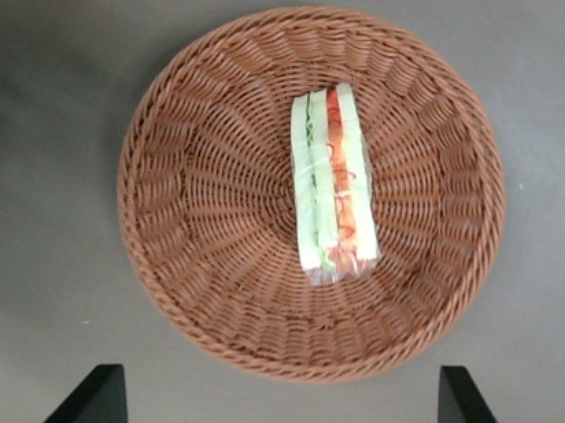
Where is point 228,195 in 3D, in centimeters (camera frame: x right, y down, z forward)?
(-4.5, -1.4, 45.2)

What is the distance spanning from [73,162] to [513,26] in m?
0.386

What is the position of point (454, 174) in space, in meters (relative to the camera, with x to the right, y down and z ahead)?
(0.138, -0.030, 0.414)

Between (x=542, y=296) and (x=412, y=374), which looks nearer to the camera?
(x=542, y=296)

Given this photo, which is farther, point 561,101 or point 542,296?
point 542,296

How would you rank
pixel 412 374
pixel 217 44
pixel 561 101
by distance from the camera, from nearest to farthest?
1. pixel 217 44
2. pixel 561 101
3. pixel 412 374

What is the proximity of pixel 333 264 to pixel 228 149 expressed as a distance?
0.160m

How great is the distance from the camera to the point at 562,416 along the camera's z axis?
1.577 feet

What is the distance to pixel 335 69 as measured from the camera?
41.8 centimetres

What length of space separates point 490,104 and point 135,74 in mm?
296

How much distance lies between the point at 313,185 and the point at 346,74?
0.114 m

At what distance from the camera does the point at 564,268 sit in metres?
0.448

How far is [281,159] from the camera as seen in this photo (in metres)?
0.438

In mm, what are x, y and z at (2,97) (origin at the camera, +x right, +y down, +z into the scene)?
(-237, -97, 469)

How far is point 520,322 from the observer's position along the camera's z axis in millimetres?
464

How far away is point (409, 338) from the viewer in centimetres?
41.7

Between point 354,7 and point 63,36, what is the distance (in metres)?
0.240

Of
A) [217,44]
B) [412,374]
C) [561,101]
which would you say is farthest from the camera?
[412,374]

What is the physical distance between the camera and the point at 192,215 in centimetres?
46.4

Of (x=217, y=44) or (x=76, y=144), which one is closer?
(x=217, y=44)

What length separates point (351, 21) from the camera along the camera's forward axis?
0.369 metres

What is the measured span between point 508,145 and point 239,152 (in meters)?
0.224

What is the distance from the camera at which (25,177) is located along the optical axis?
48.3 centimetres
